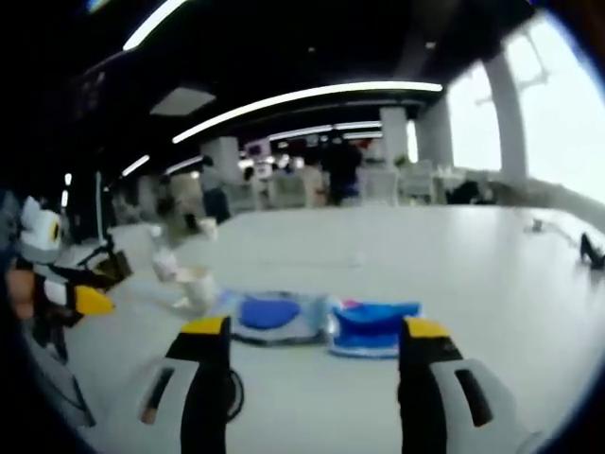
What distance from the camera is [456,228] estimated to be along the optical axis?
0.578 meters

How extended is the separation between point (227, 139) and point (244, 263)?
227.73 inches

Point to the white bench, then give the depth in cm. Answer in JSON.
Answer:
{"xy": [454, 255], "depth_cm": 41.4}

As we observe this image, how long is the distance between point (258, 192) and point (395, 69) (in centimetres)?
343.6

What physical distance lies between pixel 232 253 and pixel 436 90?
201.39 inches

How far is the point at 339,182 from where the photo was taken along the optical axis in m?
2.590

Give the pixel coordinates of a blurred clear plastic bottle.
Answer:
(163,257)

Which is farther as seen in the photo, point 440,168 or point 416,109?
point 416,109

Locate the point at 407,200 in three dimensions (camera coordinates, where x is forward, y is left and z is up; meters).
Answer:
(2.934, -1.534, 0.477)

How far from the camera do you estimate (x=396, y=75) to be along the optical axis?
2.837 meters

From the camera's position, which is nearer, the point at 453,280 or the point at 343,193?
the point at 453,280

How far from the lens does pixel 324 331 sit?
24.5cm

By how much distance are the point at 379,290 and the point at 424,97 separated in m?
5.600

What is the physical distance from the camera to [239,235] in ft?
2.581

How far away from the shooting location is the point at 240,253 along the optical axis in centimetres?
60.4

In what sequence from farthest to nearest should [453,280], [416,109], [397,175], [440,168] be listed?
[416,109], [440,168], [397,175], [453,280]

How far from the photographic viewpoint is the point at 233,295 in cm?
35.3

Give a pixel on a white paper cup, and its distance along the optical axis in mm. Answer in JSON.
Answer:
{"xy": [196, 286], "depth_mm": 296}

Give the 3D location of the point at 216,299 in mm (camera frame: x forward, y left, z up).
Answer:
(329, 179, -128)

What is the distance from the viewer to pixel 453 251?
1.433ft

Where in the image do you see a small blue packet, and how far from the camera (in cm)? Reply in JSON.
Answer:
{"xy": [371, 327], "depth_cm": 24.8}
